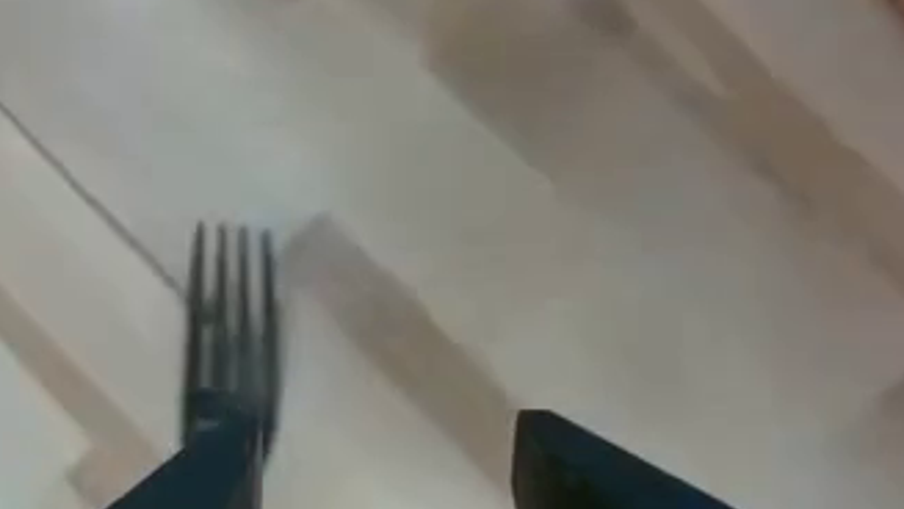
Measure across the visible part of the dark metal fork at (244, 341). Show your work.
Physical span ~ 2.5 cm
Edge pixels: (186, 341), (280, 341)
Apparent span = 280 - 186 = 94 px
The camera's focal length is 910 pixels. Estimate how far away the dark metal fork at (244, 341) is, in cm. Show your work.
Depth = focal length * physical span / apparent span = 910 * 2.5 / 94 = 24.2 cm
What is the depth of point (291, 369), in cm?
23.3
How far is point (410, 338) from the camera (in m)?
0.23
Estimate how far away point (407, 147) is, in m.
0.23
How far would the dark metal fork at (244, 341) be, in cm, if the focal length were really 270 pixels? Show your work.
Depth = focal length * physical span / apparent span = 270 * 2.5 / 94 = 7.2 cm
